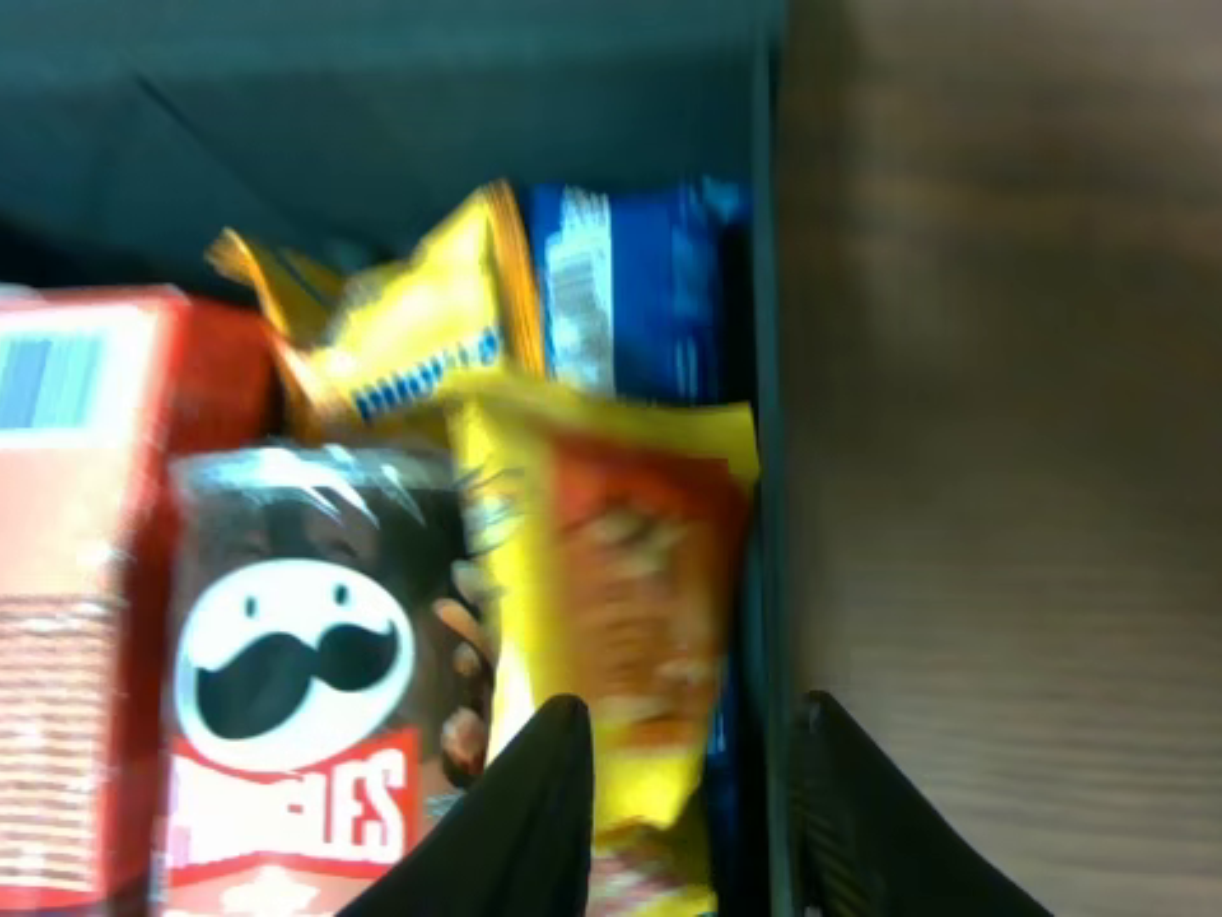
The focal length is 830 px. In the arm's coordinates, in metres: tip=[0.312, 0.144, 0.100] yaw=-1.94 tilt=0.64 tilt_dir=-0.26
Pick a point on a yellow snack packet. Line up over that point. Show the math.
Yellow snack packet: pixel (612, 561)
Spot straight below the gripper: (701, 718)
Gap right in the image ≈ -0.015 m
Gap up in the image ≈ 0.025 m
Image right, in the arm's axes = (cos(yaw), sin(yaw)) = (cos(-1.94), sin(-1.94)) = (-0.361, -0.933)
Image up, in the arm's axes = (-sin(yaw), cos(yaw)) = (0.933, -0.361)
Move = gap right · image right + gap up · image up = -0.015 · (-0.361, -0.933) + 0.025 · (0.933, -0.361) = (0.029, 0.005) m
Target = tip + move = (0.312, 0.144) + (0.029, 0.005) = (0.341, 0.149) m
Length of the move = √(0.029² + 0.005²) = 0.029 m
Lined up before the move (within 0.02 m)? 0.029 ≥ 0.02, so no
